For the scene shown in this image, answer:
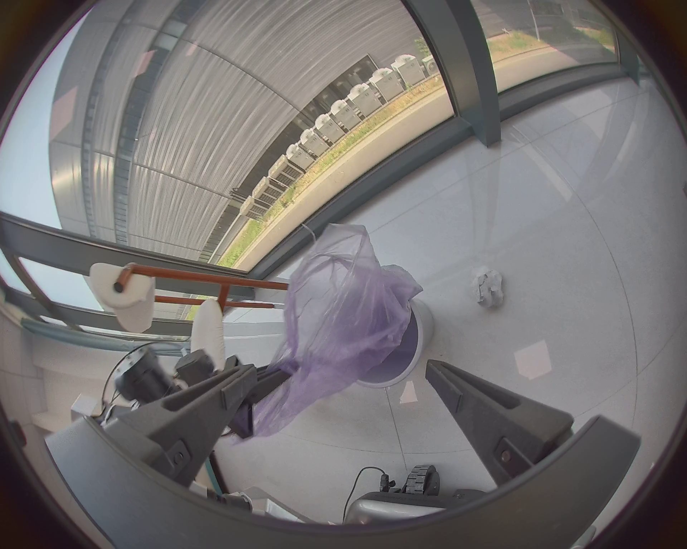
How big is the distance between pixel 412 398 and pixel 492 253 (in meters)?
0.470

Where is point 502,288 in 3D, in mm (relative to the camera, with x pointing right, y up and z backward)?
(404, -33, -383)

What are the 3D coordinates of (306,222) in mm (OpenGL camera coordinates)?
(-169, 242, -839)

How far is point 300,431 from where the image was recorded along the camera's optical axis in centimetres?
72.7

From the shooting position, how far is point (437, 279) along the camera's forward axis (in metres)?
0.501

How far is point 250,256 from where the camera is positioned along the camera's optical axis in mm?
1017

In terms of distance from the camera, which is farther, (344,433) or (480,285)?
(344,433)

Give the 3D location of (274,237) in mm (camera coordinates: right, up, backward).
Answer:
(-352, 192, -921)

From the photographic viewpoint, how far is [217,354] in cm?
41.3

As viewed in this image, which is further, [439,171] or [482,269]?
[439,171]

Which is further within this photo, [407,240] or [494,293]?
[407,240]

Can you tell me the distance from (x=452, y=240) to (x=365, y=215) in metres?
0.338

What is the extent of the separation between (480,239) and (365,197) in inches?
16.67

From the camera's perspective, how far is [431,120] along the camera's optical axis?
0.489 meters

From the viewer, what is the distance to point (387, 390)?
533mm

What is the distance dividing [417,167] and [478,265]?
38.8 cm

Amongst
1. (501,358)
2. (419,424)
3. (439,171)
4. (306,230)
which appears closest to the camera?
(501,358)

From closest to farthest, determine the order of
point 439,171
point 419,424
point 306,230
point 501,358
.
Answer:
point 501,358
point 419,424
point 439,171
point 306,230

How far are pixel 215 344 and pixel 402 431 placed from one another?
0.612 metres

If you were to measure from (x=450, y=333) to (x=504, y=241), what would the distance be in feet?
0.948

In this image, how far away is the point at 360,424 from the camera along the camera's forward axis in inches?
21.89

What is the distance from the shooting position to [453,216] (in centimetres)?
49.6

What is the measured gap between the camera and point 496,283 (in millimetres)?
383
